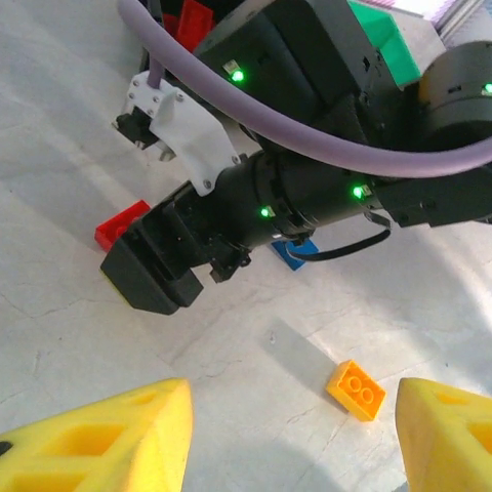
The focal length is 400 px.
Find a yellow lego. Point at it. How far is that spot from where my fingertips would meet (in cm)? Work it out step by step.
Where the fingertips would meet: at (294, 399), depth ≈ 9.3 cm
Yellow lego: at (356, 388), depth ≈ 36.9 cm
Forward = object depth - fingertip depth = 36.9 - 9.3 = 27.6 cm
Right of the fingertips ≈ 5.9 cm
Down from the fingertips ≈ 9.5 cm
Total distance = sqrt(forward^2 + right^2 + down^2) = sqrt(27.6^2 + 5.9^2 + 9.5^2) = 29.8 cm
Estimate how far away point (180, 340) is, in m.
0.33
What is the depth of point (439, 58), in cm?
18.8
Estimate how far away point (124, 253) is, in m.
0.24
